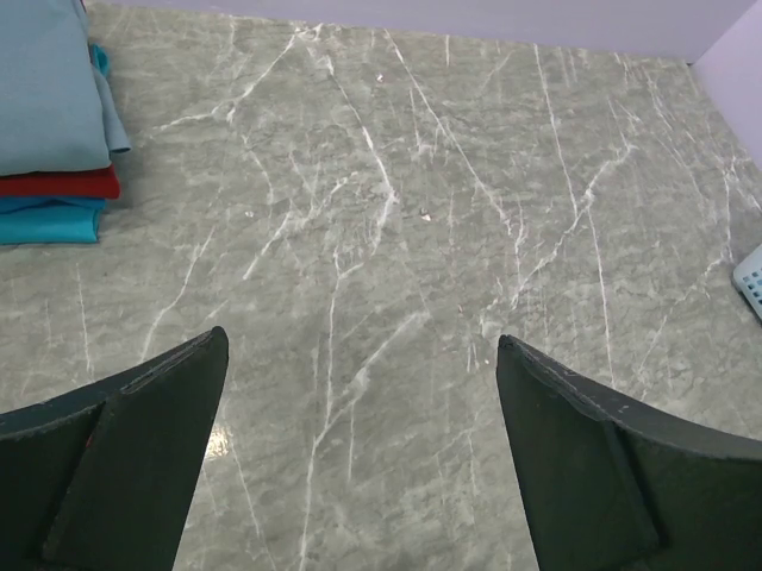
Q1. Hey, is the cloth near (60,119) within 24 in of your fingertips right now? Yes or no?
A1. yes

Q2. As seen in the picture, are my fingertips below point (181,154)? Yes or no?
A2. yes

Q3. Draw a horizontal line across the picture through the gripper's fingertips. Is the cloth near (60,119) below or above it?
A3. above

